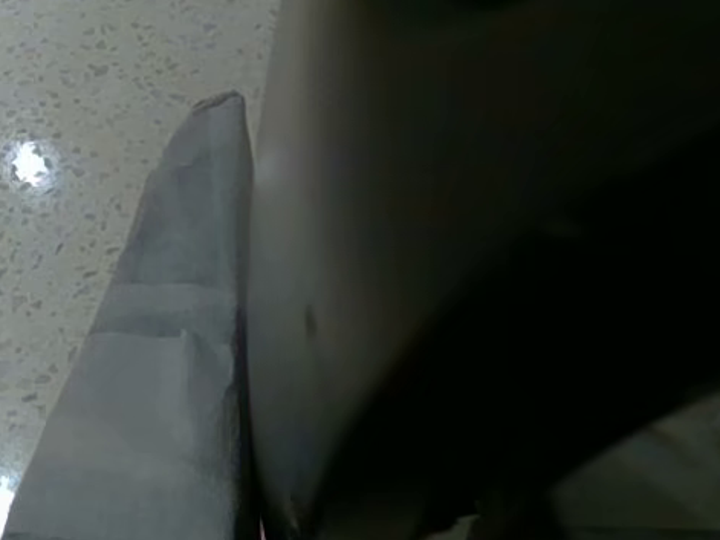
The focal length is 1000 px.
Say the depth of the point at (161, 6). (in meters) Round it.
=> 0.32 meters.
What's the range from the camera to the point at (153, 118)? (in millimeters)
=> 303 millimeters.
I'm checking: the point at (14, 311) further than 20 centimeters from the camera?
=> Yes.
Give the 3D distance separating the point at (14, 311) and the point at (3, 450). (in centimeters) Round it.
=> 4 centimeters.
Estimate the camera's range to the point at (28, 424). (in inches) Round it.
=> 10 inches.
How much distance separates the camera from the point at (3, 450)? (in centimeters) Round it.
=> 26 centimeters.
